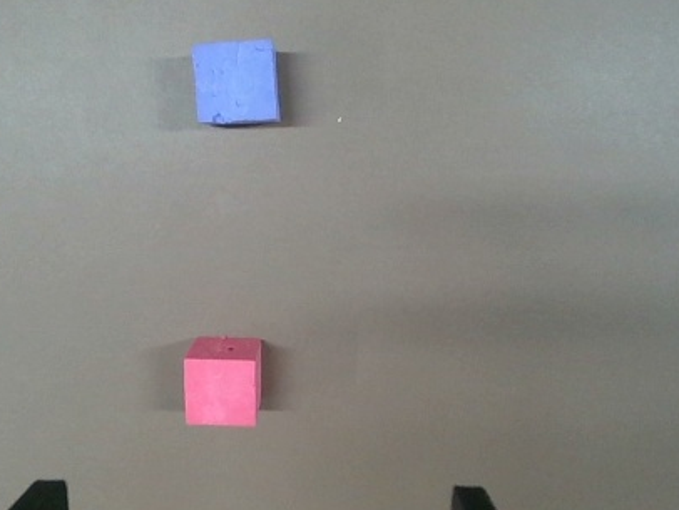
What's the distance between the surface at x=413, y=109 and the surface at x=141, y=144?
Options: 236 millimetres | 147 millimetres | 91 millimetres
236 millimetres
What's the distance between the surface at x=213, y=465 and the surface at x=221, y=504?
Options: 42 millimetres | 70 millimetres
42 millimetres
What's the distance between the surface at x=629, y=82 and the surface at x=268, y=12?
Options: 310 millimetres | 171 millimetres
310 millimetres
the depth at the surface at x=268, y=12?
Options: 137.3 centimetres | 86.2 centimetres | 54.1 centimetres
54.1 centimetres
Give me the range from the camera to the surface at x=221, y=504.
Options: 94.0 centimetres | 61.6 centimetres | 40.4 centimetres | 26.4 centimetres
61.6 centimetres
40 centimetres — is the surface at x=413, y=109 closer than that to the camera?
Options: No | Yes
No
